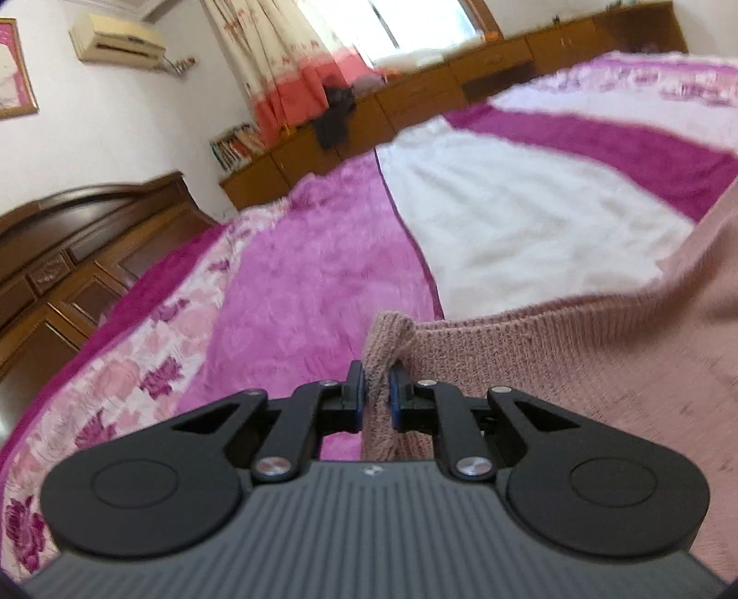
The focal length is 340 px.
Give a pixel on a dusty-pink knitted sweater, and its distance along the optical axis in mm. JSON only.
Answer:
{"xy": [577, 349], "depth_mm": 160}

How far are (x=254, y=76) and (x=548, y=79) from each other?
1.888 meters

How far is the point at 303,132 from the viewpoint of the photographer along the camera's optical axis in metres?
1.966

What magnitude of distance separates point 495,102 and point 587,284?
3.303 ft

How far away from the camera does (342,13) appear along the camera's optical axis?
198.3 centimetres

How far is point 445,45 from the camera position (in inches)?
75.44

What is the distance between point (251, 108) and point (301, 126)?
541mm

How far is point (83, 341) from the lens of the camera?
629mm

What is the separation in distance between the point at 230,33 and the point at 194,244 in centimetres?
183.3

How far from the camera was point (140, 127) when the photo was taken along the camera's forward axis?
141.8cm

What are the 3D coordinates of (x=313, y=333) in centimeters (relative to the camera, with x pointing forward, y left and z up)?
(39.9, 7.1, -5.8)

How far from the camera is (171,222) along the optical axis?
129.3cm

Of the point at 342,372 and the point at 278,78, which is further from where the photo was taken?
the point at 278,78

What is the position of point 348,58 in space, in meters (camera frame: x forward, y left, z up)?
(2.024, 0.172, 1.581)

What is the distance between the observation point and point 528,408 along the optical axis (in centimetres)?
8.3

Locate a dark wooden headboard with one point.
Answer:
(69,259)

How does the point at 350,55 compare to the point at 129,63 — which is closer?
the point at 129,63

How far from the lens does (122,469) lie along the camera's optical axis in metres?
0.048
